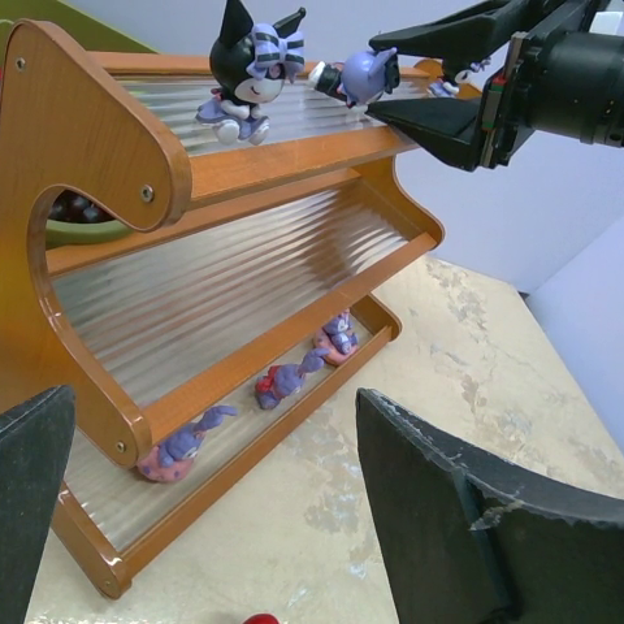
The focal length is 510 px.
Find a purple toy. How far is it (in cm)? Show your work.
Position in the image: (170, 460)
Edges: (152, 478), (225, 406)
Size in pixels = √((225 - 152)² + (478 - 406)²) = 103 px
Physical size ≈ 8.3 cm
Distance = focal length · physical size / size in pixels = 510 · 8.3 / 103 = 41.1 cm
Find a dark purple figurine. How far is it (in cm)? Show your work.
Position in the image: (369, 74)
Edges: (316, 90), (398, 69)
Size in pixels = √((398 - 316)² + (90 - 69)²) = 85 px
Physical size ≈ 5.4 cm
Distance = focal length · physical size / size in pixels = 510 · 5.4 / 85 = 32.4 cm
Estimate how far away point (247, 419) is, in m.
0.510
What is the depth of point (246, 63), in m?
0.208
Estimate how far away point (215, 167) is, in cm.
21.1
